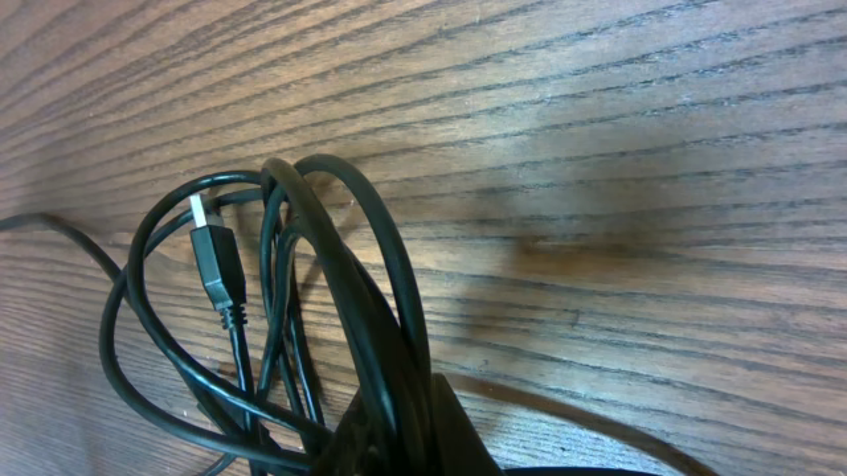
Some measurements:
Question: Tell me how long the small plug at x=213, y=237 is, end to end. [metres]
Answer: Probably 0.048 metres.

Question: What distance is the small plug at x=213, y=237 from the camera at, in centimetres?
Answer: Estimated at 14.7 centimetres.

